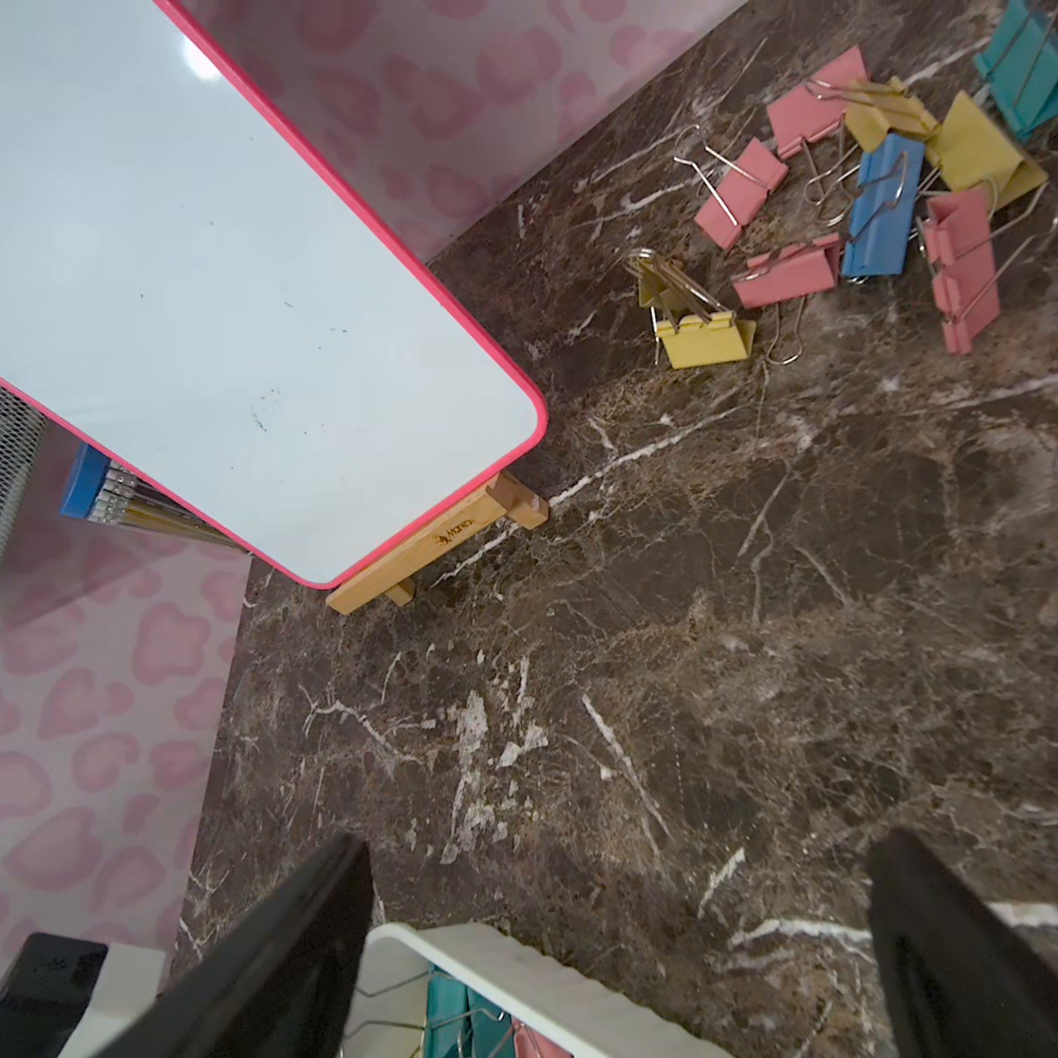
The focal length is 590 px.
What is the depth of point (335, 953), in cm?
8.5
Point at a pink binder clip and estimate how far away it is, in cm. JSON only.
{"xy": [788, 273], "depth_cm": 30.0}
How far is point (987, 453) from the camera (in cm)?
23.7
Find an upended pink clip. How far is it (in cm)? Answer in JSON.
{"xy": [753, 178], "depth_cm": 33.5}
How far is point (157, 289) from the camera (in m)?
0.322
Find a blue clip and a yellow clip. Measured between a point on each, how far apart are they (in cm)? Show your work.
Blue clip: at (889, 178), depth ≈ 26.8 cm
Yellow clip: at (977, 156), depth ≈ 25.4 cm
Difference across the image ≈ 3.2 cm
Depth difference = 26.8 - 25.4 = 1.4 cm
Distance = √(difference across the image² + depth difference²) = √(3.2² + 1.4²) = 3.5 cm
